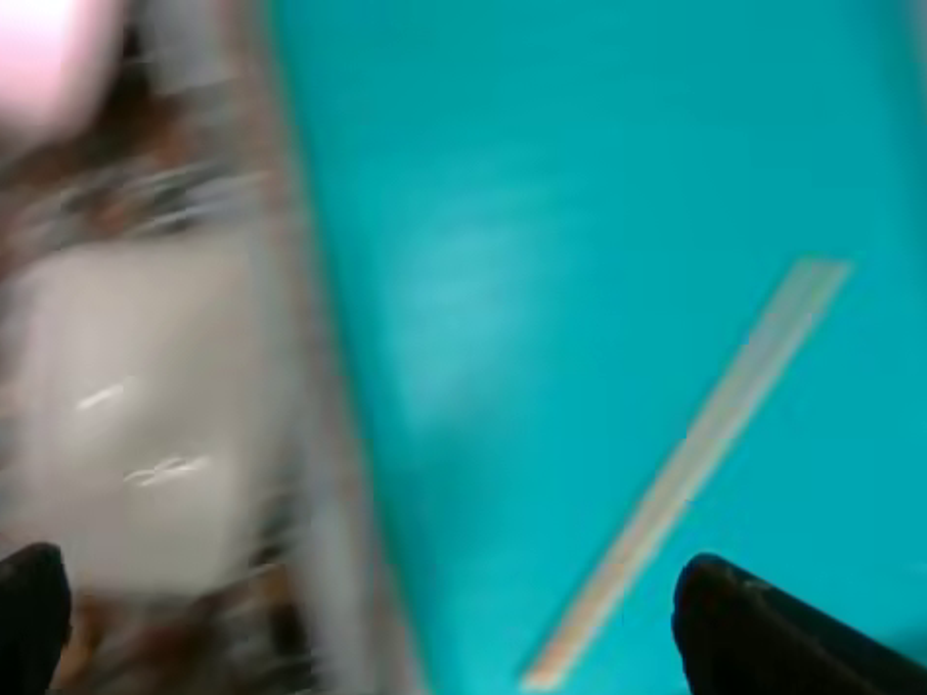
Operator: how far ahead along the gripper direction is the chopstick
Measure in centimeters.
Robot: 21.1 cm
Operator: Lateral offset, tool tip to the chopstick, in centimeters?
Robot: 20.5 cm to the right
